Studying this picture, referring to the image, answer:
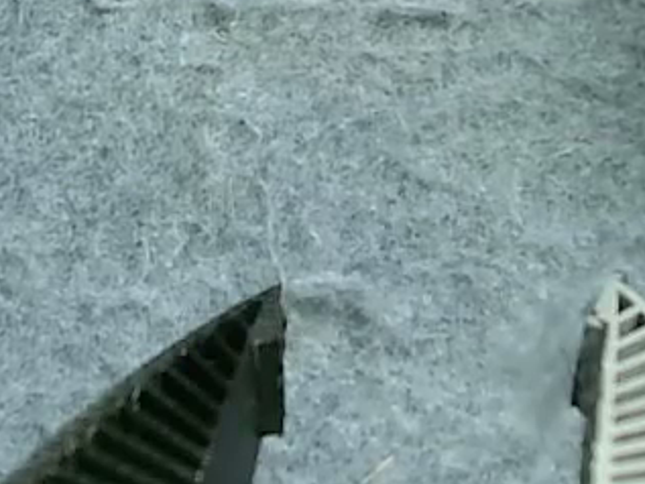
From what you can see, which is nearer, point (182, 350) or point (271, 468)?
point (182, 350)

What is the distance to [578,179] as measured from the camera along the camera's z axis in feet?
0.556

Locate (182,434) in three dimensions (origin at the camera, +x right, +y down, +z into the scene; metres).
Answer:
(-0.016, 0.021, 0.105)

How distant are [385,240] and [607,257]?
4.0 cm

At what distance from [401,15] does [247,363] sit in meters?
0.093

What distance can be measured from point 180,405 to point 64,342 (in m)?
0.071

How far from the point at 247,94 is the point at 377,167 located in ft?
0.101

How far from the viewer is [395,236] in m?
0.171

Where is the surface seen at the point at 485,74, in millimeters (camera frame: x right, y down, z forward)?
(32, -33, 177)

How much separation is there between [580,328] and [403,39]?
0.066 metres

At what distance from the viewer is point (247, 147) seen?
0.588ft

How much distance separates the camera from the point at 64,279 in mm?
177

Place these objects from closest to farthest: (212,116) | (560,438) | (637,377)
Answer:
(637,377), (560,438), (212,116)

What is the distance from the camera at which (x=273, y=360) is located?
12.1 cm

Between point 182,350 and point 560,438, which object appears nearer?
point 182,350

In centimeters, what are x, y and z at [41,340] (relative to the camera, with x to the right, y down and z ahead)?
(-5.2, 1.8, 17.4)

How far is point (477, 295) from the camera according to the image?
0.166m

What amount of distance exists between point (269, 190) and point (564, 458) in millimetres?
72

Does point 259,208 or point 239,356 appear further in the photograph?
point 259,208

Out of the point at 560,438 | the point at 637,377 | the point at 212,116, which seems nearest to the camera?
the point at 637,377

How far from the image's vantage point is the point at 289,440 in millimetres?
164

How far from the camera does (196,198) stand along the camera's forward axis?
7.00 inches

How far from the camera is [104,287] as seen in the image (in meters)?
0.175
